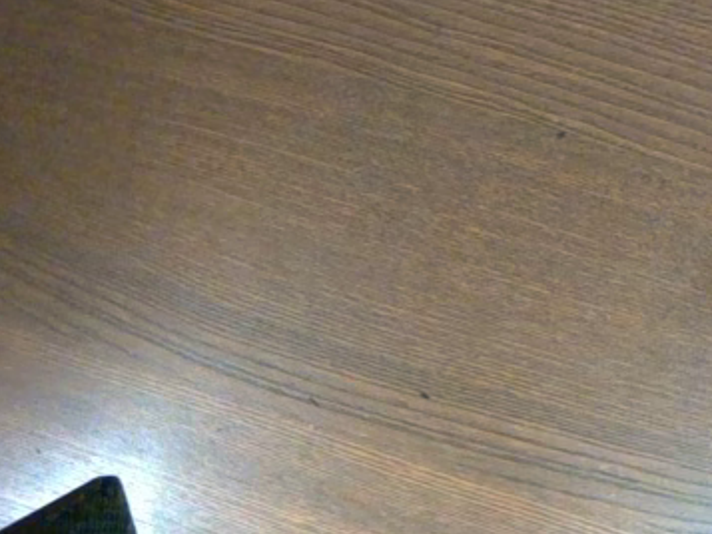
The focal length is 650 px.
Q1. What is the distance between the camera and pixel <433, 152>? Tell me briefly.
A1. Estimated at 0.309 metres.

Q2. Depth of pixel <2, 162> from the viewer? Tell me briefly.
A2. Close to 0.371 metres.

Q3. How far is it from pixel <433, 152> over to pixel <296, 232>? Tell me briefly.
A3. roughly 0.079 metres

Q4. How much distance separates the camera from pixel <467, 108>? Tell me briefly.
A4. 0.304 metres.

